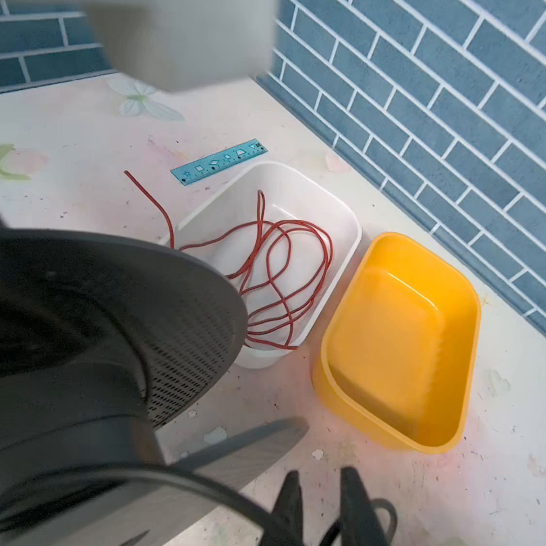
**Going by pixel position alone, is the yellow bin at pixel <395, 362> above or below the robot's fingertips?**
The yellow bin at pixel <395, 362> appears above the robot's fingertips in the image.

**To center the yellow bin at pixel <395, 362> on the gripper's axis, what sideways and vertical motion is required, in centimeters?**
Move 10.1 centimeters to the right and 16.6 centimeters down.

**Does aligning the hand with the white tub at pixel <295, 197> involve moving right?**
no

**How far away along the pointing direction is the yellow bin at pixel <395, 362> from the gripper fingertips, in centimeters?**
27.2 centimeters more.

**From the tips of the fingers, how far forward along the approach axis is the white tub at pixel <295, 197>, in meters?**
That'd be 0.406 meters.

